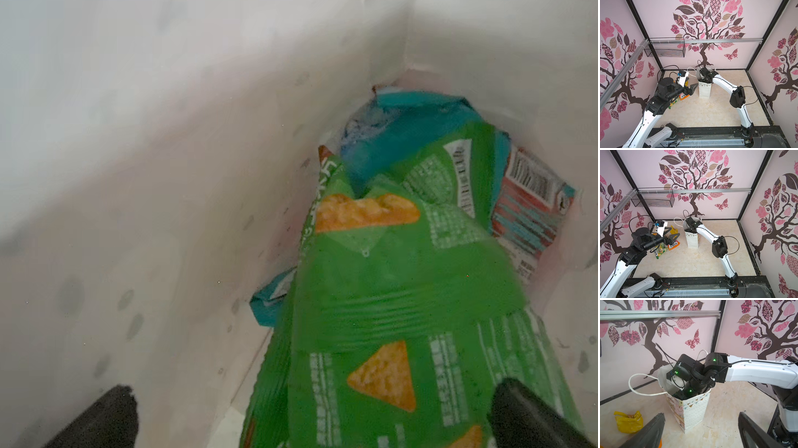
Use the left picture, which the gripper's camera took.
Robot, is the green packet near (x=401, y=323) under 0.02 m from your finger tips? no
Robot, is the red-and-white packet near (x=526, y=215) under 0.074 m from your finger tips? no
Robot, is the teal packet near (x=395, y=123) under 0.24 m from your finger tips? yes
